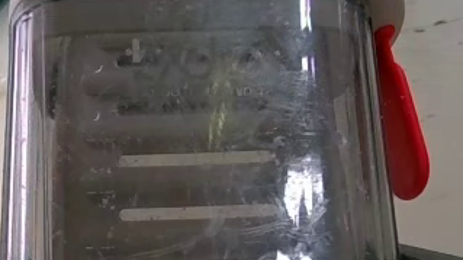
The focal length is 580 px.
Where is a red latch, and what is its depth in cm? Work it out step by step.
Position in the image: (404, 132)
Edges: (391, 27), (413, 200)
Size in pixels = sqrt((413 - 391)^2 + (200 - 27)^2) = 174 px
True size ≈ 3.1 cm
Distance = focal length * true size / size in pixels = 580 * 3.1 / 174 = 10.3 cm
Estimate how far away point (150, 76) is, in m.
0.093
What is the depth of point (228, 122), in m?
0.091
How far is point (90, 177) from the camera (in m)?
0.091
